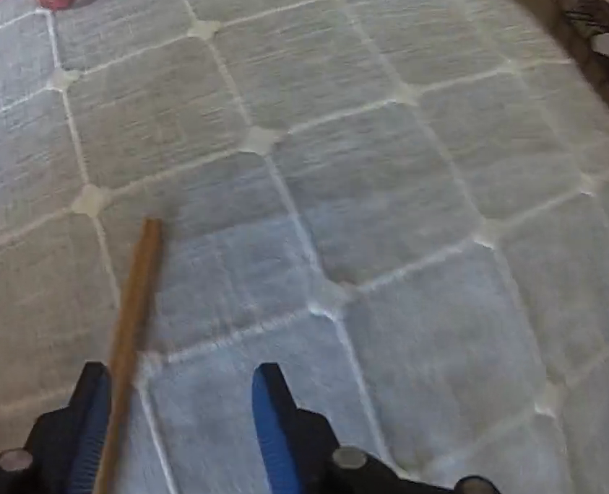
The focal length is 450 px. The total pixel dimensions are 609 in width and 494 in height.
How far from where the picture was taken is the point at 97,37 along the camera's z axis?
188mm

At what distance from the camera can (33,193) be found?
0.521 feet

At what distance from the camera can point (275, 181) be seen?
16.9 cm

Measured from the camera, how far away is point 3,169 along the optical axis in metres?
0.161

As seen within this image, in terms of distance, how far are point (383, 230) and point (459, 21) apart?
134 millimetres

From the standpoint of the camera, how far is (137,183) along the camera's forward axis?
164 millimetres

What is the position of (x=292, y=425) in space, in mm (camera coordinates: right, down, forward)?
(-1, 39, 93)

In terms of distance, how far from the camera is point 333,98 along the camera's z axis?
0.184 meters

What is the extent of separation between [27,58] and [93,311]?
143 mm

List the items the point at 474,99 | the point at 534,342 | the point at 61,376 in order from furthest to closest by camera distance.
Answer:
the point at 474,99 > the point at 534,342 > the point at 61,376

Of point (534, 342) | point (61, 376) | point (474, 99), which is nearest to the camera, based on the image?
point (61, 376)

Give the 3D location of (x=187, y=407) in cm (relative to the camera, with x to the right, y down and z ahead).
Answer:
(-3.8, 5.4, 13.9)

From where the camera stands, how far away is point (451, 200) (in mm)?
173

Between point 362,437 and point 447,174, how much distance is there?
0.350 feet

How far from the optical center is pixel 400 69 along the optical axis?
7.61 inches

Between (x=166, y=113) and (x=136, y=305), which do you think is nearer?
(x=136, y=305)

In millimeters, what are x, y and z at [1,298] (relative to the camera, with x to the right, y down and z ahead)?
(-117, 20, 143)

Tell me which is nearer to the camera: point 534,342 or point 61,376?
point 61,376

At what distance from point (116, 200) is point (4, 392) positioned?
8.8cm

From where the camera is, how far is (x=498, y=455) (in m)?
0.142

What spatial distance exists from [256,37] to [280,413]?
0.167 m

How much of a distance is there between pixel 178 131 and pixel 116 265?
0.202ft

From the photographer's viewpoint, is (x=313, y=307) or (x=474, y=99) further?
(x=474, y=99)
